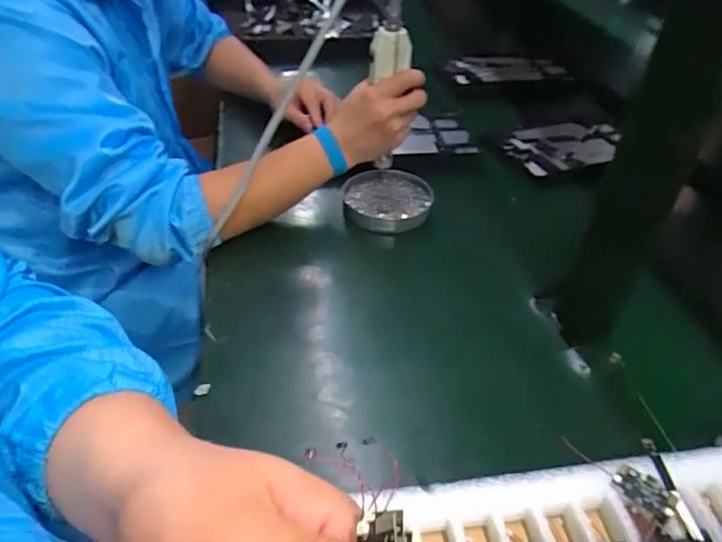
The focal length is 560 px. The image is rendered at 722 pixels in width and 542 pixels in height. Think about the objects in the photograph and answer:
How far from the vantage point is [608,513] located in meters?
0.337

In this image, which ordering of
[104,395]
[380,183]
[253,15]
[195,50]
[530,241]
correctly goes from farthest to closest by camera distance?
[253,15] → [195,50] → [380,183] → [530,241] → [104,395]

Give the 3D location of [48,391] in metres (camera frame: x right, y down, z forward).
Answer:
(-0.157, 0.060, 0.278)

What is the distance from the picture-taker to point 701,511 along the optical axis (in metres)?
0.337

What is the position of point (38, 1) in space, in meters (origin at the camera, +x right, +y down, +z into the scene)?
(-0.317, -0.265, 0.546)

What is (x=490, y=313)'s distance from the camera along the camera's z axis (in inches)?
26.76

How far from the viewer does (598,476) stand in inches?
13.59

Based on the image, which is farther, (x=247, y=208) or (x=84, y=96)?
(x=247, y=208)

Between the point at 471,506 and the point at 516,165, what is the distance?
0.614m

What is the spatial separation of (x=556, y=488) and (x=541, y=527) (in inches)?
1.03

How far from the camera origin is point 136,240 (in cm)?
60.5

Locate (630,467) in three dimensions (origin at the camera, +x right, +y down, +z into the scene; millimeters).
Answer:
(168, 123, 347)

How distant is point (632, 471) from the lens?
0.345 m

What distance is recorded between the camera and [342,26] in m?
1.406

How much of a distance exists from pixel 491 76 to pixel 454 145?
0.409 meters

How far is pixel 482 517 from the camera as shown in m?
0.330

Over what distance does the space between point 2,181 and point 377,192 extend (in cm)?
46.6

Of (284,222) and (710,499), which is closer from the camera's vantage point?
(710,499)

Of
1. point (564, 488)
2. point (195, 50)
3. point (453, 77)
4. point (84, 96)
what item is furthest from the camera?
point (453, 77)

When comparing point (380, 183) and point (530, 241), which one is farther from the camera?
point (380, 183)

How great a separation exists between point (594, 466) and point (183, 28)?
844 millimetres

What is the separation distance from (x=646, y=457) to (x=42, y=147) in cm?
60.3

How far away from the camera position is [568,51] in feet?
3.696
